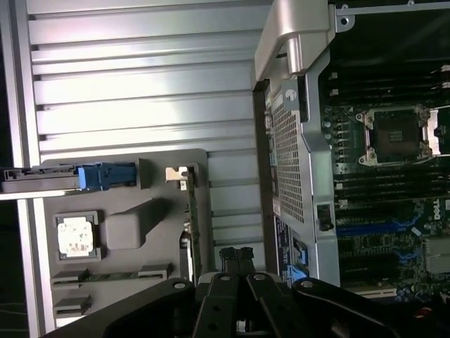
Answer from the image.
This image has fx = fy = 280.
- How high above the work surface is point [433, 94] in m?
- 0.019 m
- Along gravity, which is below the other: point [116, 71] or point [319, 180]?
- point [116, 71]
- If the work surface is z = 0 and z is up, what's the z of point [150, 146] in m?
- 0.000 m
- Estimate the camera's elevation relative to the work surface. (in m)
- 0.371 m
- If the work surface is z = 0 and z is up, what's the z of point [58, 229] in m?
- 0.024 m
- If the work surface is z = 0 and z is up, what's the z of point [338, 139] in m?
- 0.018 m
